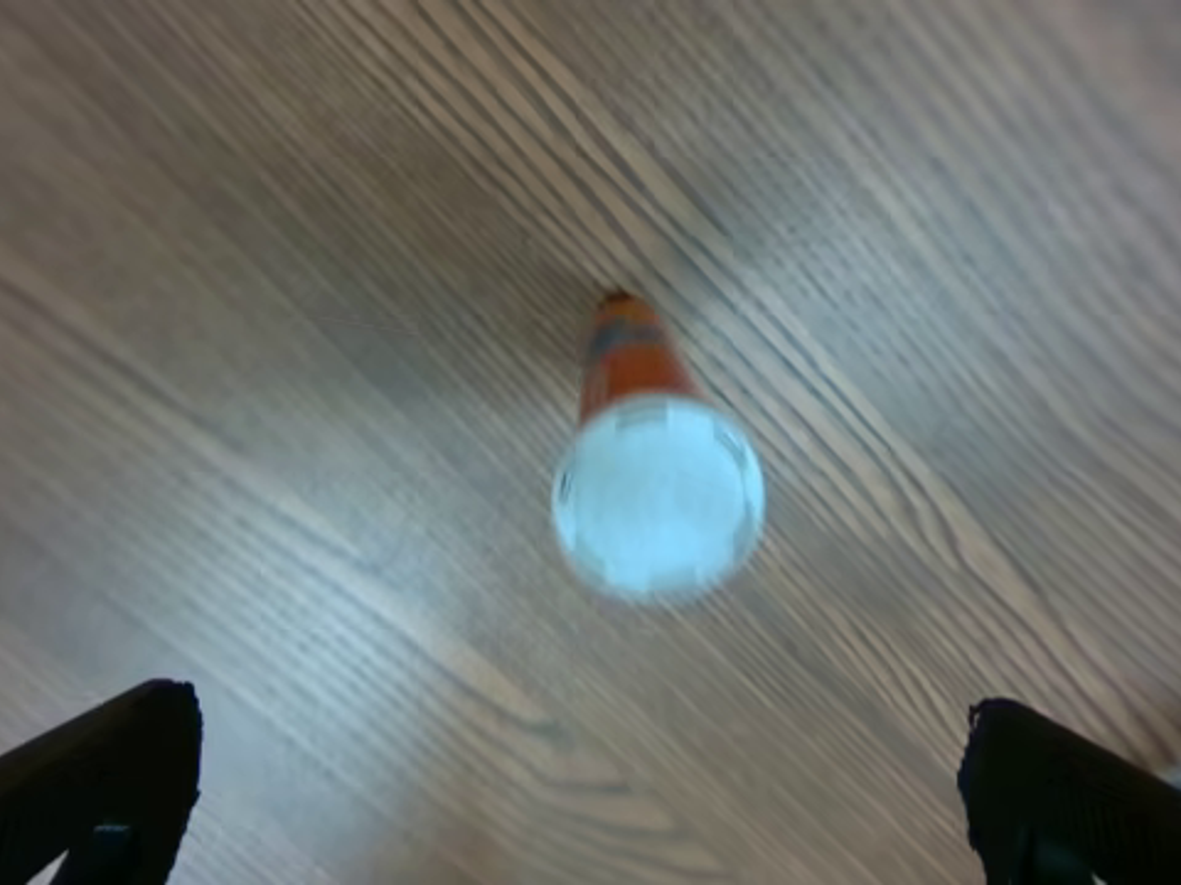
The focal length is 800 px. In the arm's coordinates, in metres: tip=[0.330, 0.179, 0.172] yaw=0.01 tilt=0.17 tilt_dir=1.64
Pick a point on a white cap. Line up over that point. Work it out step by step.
White cap: pixel (660, 495)
Where the gripper would land: (582, 400)
Offset right in the picture ≈ 0.013 m
Offset up in the picture ≈ 0.018 m (as if seen from straight overhead; perspective puts the point's pixel below the landing spot)
Picture right, in the arm's axes = (cos(yaw), sin(yaw)) = (cos(0.01), sin(0.01)) = (1.000, 0.010)
Picture up, in the arm's axes = (-sin(yaw), cos(yaw)) = (-0.010, 1.000)
Move = offset right × picture right + offset up × picture up = 0.013 × (1.000, 0.010) + 0.018 × (-0.010, 1.000) = (0.013, 0.018) m
Target = tip + move = (0.330, 0.179) + (0.013, 0.018) = (0.343, 0.197) m
Length of the move = √(0.013² + 0.018²) = 0.022 m
Lined up before moving (within 0.02 m)? 0.022 ≥ 0.02, so no
